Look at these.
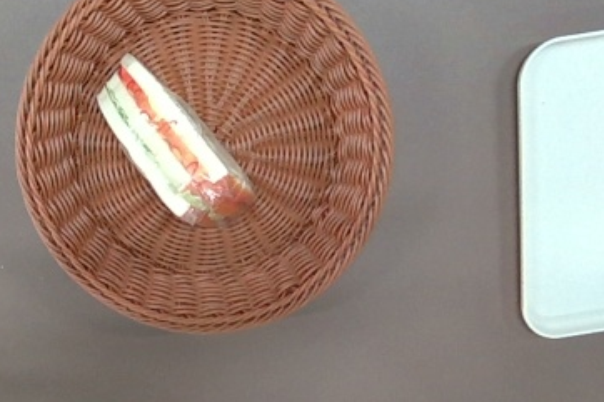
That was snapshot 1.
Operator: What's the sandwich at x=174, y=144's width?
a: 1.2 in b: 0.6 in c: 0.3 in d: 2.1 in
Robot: d
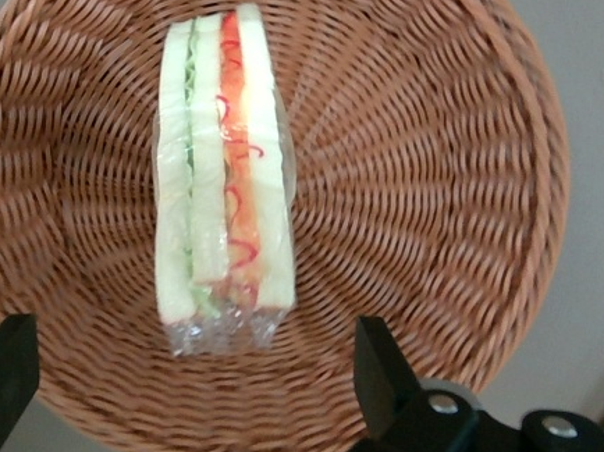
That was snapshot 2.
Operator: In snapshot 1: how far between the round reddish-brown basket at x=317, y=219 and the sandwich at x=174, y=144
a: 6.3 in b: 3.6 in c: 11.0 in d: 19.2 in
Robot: a
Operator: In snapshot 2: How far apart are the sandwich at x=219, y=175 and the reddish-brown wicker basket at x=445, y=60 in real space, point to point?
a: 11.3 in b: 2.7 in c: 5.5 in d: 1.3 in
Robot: c
